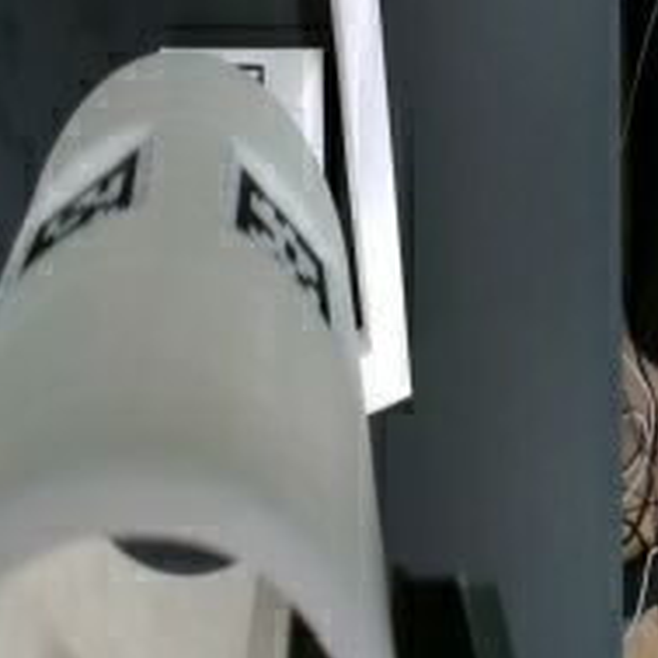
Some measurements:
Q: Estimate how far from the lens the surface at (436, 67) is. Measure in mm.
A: 318 mm
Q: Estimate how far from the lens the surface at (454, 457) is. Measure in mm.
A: 355 mm
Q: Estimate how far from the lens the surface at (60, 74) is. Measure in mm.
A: 294 mm
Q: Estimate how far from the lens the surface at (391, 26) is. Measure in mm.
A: 312 mm
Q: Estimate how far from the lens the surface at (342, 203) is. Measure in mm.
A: 321 mm
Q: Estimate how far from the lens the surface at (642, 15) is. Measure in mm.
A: 1144 mm
